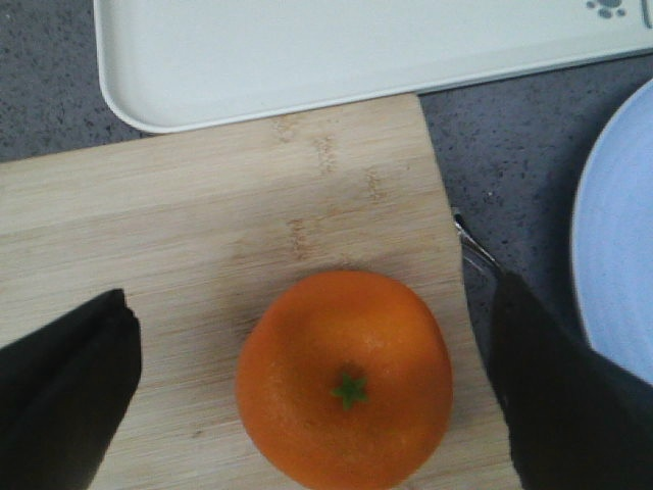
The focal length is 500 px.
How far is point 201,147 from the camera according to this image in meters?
0.233

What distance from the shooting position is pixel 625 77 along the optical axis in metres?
0.263

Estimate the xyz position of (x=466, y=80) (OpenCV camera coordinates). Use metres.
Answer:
(0.069, -0.070, 0.248)

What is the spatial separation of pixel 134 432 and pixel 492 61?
0.240 meters

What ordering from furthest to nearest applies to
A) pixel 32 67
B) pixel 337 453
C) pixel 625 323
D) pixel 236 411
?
pixel 32 67, pixel 625 323, pixel 236 411, pixel 337 453

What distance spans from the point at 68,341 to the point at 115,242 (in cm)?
15.1

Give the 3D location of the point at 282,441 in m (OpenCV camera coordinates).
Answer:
(-0.014, 0.067, 0.153)

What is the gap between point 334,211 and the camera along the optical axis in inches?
8.88

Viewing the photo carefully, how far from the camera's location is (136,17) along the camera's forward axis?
0.889 ft

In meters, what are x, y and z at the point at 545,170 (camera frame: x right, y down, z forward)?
(0.108, -0.025, 0.249)

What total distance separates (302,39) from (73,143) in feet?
0.417

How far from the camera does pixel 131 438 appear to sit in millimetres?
201

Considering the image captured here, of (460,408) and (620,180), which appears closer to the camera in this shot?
(460,408)

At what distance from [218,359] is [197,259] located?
0.044m

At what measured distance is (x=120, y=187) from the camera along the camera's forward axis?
22.8 centimetres

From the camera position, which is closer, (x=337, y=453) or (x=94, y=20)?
(x=337, y=453)

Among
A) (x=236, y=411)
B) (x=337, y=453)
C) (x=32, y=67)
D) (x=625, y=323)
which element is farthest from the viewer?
(x=32, y=67)

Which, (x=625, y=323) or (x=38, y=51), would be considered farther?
(x=38, y=51)

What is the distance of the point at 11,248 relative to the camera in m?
0.220

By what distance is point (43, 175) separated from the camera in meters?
0.228

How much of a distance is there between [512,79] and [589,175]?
0.230 ft

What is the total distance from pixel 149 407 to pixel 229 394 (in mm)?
32

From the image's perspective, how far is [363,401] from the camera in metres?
0.152
